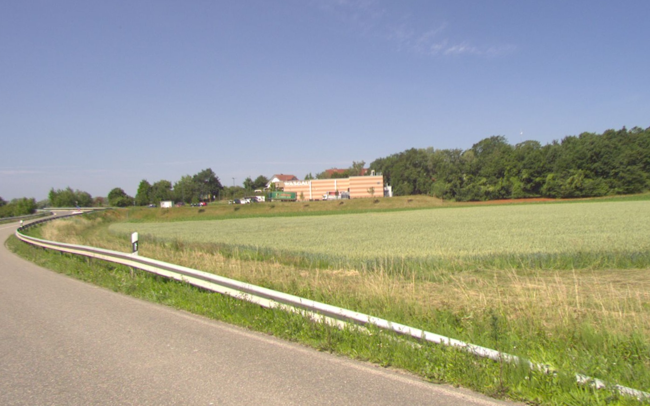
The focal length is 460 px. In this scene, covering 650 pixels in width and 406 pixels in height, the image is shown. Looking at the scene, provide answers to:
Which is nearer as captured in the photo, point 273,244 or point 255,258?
point 255,258

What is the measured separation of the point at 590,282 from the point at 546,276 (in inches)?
62.2

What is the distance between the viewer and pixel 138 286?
10.1m

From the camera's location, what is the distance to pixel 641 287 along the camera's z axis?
39.5 feet

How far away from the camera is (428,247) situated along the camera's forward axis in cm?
1866

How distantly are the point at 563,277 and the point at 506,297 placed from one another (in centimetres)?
426

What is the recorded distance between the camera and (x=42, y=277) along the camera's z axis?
14.1 metres

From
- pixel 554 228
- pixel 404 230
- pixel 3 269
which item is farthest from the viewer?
pixel 404 230

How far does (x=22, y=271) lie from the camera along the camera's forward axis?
53.3 ft

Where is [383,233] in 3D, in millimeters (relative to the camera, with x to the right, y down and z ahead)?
(3757, 1928, 29154)

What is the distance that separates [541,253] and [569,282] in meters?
2.62

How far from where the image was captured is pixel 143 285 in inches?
395

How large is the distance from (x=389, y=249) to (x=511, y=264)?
5.01 m

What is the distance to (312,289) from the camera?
14.2 metres

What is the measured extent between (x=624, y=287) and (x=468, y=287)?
13.8ft

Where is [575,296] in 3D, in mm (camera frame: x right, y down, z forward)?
(6309, 2290, 11175)

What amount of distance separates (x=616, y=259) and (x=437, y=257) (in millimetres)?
6441

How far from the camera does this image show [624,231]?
22.3m

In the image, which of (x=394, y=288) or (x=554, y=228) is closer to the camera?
(x=394, y=288)

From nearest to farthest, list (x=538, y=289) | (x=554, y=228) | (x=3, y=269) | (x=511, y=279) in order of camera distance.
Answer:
(x=538, y=289), (x=511, y=279), (x=3, y=269), (x=554, y=228)

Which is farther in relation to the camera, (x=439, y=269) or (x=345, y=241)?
(x=345, y=241)

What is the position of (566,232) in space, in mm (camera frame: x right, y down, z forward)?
(12574, 1482, 23293)

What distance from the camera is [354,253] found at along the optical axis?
59.3 feet
